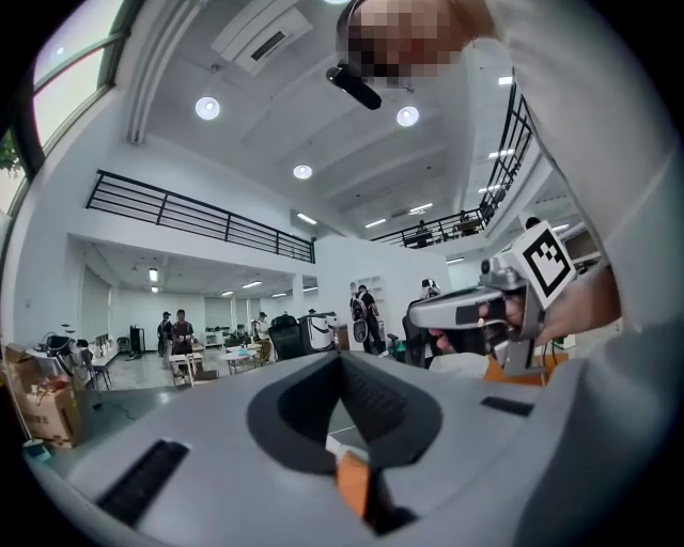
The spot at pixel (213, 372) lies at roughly 166 cm from the camera.
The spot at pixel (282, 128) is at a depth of 354 cm.
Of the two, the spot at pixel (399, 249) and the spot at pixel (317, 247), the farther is the spot at pixel (317, 247).
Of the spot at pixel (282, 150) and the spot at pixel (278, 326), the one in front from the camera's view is the spot at pixel (278, 326).
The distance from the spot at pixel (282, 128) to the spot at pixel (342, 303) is 546 cm.
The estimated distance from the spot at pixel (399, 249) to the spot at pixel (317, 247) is 281 cm.
